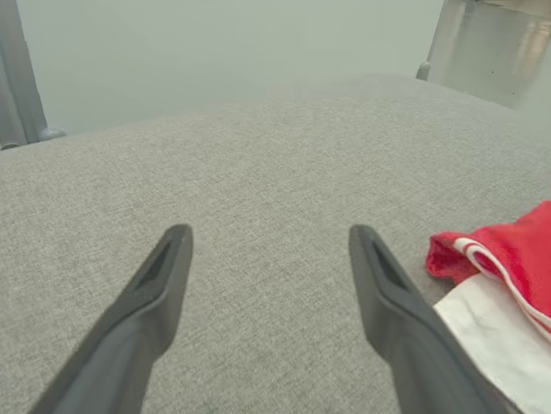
What distance is the point at 275,120 from the camera at? No need to be exact.
38 cm or so.
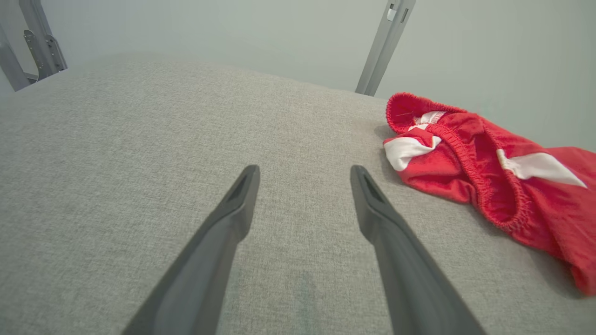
What distance is the metal post at 384,46 from the camera at? No need to be exact.
64 cm or so.
